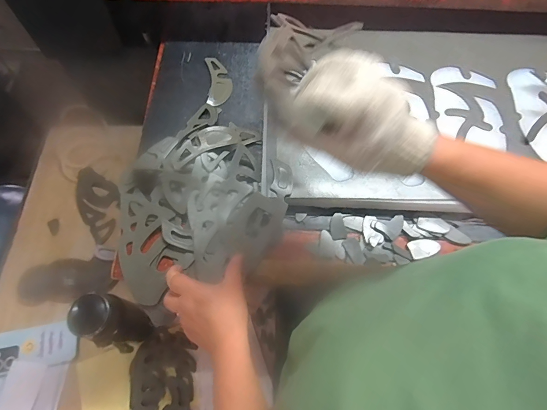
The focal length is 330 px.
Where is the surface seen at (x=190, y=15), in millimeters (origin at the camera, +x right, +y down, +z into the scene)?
(-169, -382, 648)

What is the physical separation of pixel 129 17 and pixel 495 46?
690mm

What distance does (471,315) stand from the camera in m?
0.235

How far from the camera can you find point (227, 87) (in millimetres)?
600

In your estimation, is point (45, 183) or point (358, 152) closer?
point (358, 152)

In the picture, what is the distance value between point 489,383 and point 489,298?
65 millimetres

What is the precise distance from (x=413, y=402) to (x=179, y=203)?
382 millimetres

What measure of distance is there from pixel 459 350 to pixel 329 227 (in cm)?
29.2

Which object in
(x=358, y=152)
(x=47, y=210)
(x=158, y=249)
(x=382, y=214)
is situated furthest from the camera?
(x=47, y=210)

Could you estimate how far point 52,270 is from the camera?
0.686 metres

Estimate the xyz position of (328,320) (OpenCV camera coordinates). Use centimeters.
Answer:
(5.3, 11.4, 33.3)

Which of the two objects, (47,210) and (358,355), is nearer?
(358,355)

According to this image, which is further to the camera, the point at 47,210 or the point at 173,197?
the point at 47,210

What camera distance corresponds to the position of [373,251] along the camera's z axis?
0.489 metres

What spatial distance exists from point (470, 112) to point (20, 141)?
6.586ft

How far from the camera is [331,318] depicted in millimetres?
334

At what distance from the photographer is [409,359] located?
229 millimetres

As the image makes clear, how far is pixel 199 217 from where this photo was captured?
0.489 metres

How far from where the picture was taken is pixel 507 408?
0.182 m

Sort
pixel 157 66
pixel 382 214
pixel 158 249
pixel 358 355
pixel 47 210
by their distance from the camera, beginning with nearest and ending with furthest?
pixel 358 355 < pixel 158 249 < pixel 382 214 < pixel 157 66 < pixel 47 210

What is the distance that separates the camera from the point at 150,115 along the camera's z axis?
1.907ft

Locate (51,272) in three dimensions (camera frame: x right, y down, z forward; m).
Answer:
(-0.477, 0.143, 0.686)

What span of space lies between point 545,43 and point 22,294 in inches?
45.48
